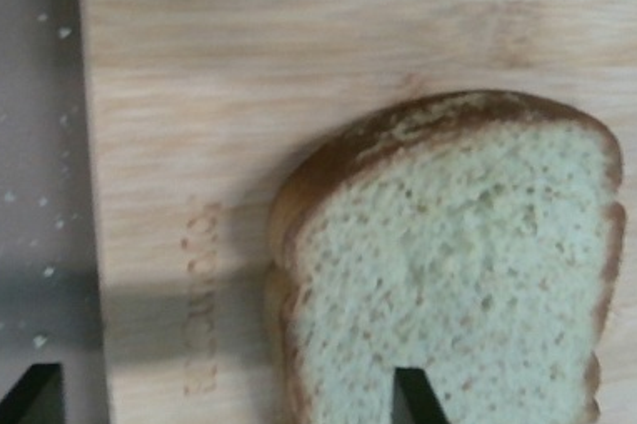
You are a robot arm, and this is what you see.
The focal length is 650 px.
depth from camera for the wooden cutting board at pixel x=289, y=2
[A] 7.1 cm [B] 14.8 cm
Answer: [B]
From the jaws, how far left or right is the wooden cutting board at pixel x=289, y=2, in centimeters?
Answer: 1.4 cm right.
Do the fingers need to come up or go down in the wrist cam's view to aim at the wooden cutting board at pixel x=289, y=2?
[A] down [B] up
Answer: [B]
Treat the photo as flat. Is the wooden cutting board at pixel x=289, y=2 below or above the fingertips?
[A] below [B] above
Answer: [B]
